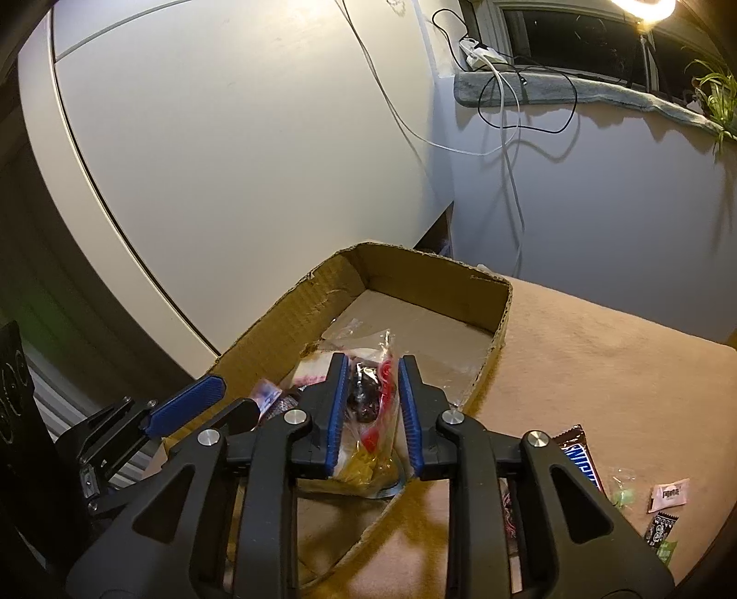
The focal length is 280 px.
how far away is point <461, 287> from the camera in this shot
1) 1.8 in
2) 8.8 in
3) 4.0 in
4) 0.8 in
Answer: 2
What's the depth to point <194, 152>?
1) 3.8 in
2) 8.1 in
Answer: 2
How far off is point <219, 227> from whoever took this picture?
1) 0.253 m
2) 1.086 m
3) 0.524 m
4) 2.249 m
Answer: 1
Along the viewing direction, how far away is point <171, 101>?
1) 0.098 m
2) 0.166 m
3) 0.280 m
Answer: 2
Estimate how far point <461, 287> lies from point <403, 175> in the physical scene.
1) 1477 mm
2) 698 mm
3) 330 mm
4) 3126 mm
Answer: 3
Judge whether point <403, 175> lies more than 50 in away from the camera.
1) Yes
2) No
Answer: 2
